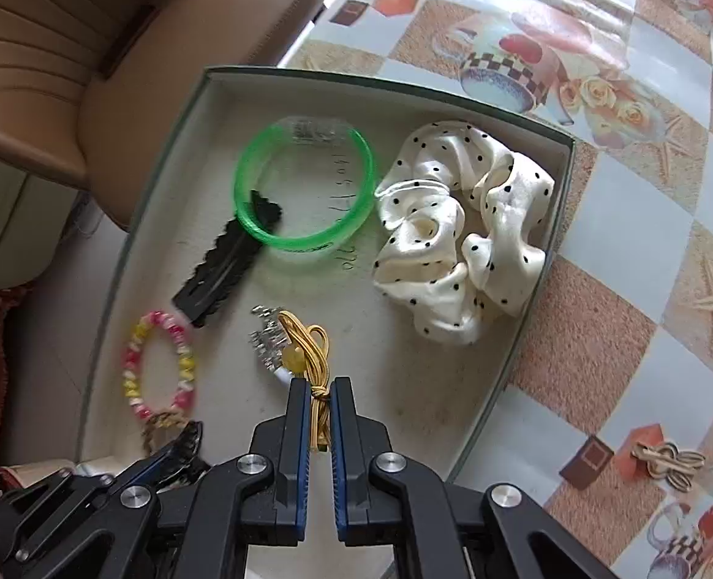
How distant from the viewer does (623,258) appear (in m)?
0.151

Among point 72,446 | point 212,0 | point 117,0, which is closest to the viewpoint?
point 212,0

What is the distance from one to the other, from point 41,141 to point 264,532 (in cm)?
67.7

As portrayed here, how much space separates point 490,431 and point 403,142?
0.146 metres

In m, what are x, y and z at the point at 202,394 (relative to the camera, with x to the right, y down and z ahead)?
(-0.089, 0.062, 0.202)

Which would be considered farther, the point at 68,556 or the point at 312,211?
the point at 312,211

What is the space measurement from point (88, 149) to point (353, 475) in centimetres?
66.1

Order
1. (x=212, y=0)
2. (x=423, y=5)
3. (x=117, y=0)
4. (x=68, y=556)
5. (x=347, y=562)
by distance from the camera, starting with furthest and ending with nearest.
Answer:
(x=117, y=0) > (x=212, y=0) > (x=423, y=5) > (x=347, y=562) > (x=68, y=556)

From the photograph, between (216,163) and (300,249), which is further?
(216,163)

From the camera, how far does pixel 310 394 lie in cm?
11.1

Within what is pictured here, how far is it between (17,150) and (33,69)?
0.720 ft

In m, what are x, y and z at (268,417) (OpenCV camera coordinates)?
(-0.046, 0.068, 0.189)

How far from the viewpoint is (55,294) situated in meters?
1.127

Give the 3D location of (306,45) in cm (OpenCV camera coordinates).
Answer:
(-2.9, -16.5, 21.4)

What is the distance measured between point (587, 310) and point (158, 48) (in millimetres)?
641

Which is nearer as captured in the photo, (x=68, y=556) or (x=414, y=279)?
(x=68, y=556)

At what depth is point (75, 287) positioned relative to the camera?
3.574 feet

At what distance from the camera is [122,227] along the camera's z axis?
1.421 ft

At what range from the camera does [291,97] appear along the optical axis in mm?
192

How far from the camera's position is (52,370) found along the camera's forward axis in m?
1.099

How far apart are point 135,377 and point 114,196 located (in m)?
0.344

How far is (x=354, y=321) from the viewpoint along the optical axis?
0.181 m

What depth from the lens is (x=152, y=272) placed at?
0.216 metres
